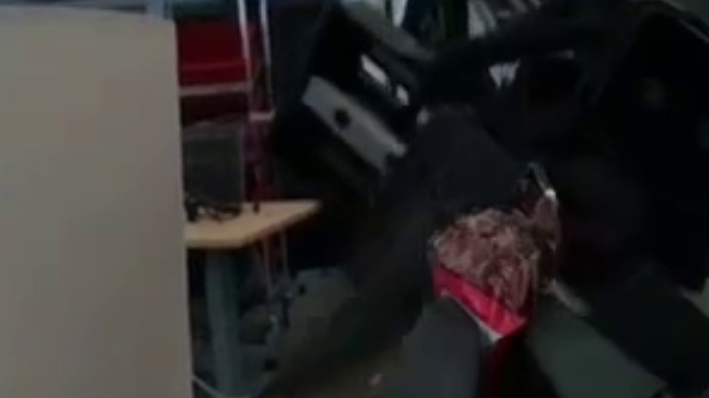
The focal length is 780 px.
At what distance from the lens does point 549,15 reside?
0.767ft

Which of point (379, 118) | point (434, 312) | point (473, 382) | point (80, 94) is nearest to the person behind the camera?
point (473, 382)

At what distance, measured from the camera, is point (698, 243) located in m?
0.194

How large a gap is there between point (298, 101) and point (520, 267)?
14.2 centimetres

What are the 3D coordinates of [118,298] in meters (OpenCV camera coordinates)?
(-0.129, 0.055, 0.436)

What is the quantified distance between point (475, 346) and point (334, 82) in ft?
0.493

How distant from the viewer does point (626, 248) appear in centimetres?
19.4

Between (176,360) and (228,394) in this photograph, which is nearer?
(176,360)

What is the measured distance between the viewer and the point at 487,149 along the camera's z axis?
0.181 meters

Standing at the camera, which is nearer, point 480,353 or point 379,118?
point 480,353

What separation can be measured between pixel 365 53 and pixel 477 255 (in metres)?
0.132

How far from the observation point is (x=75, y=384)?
42.5 cm

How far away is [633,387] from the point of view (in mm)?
74

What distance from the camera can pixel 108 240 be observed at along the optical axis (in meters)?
0.433

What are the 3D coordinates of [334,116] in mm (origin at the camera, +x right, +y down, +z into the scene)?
(-5, -24, 226)

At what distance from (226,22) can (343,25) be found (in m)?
3.685

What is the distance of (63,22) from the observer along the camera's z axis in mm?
408
